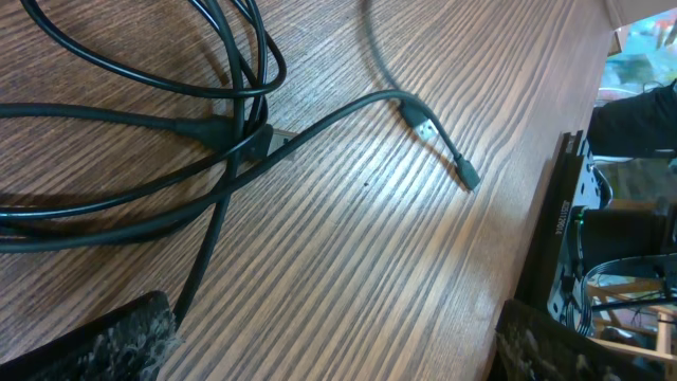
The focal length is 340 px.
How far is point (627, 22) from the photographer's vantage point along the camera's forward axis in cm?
61.9

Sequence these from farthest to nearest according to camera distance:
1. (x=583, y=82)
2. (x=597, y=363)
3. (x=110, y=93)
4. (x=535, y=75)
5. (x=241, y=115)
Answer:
(x=583, y=82) > (x=535, y=75) > (x=241, y=115) > (x=110, y=93) > (x=597, y=363)

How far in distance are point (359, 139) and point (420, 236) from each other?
0.08 m

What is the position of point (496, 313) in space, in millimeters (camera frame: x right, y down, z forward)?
(130, 102, 283)

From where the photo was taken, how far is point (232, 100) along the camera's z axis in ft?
0.49

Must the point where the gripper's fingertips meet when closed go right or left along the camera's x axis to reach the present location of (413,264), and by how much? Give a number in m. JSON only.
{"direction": "right", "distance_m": 0.048}

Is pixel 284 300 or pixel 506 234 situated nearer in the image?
pixel 284 300

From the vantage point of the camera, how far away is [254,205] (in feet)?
0.50

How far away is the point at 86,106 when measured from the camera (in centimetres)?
11.3

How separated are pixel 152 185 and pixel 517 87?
34.4cm

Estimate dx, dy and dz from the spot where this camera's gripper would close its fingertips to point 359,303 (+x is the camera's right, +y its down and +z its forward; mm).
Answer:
(12, 27, 92)

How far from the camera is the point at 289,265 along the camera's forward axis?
16.1 centimetres

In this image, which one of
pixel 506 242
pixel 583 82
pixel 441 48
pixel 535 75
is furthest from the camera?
pixel 583 82

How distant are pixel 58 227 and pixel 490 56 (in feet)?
1.08

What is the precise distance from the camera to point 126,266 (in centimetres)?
11.9

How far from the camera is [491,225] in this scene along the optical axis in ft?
0.94

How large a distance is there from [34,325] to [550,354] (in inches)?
5.57

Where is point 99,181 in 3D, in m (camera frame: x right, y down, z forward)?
(-0.082, -0.003, 0.116)

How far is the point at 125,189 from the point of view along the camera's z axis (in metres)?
0.12

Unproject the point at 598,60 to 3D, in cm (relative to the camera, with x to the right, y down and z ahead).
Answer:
(41.8, -21.1, 54.8)

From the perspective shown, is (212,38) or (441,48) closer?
(212,38)

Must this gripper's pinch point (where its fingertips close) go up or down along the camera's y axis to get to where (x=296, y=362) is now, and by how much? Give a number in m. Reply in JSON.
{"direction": "down", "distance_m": 0.046}

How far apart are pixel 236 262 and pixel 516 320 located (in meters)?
0.11

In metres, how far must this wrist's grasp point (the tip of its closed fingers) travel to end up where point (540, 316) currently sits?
0.05

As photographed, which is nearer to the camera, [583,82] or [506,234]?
[506,234]

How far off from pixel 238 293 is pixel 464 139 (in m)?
0.21

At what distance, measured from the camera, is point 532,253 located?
32.7 centimetres
